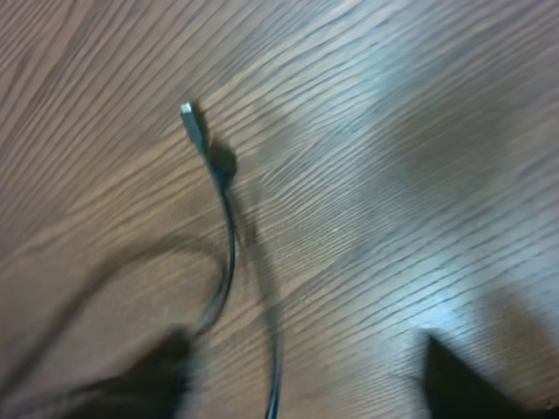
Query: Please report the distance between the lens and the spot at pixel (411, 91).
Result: 0.252 m, roughly.
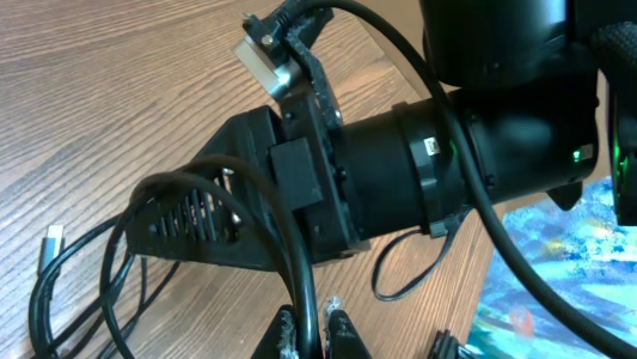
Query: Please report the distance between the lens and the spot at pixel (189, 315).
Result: 0.377 m, roughly.
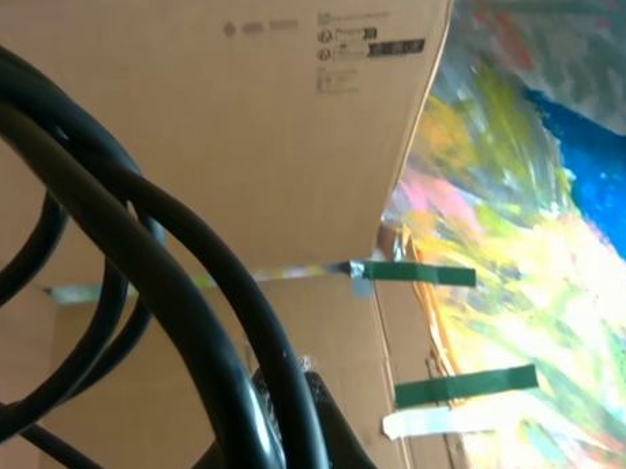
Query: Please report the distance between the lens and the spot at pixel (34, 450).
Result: 0.858 m, roughly.
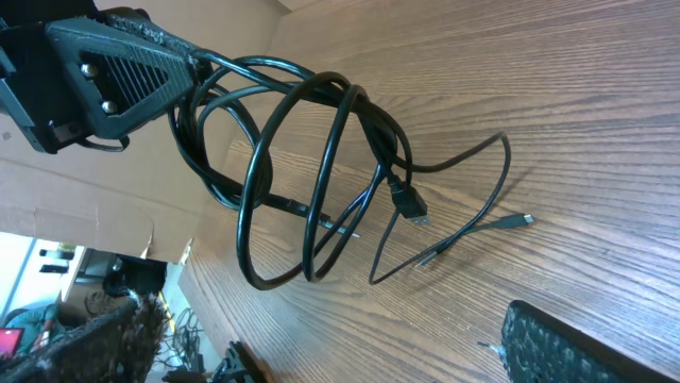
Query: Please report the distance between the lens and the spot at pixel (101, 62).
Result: 0.186 m, roughly.
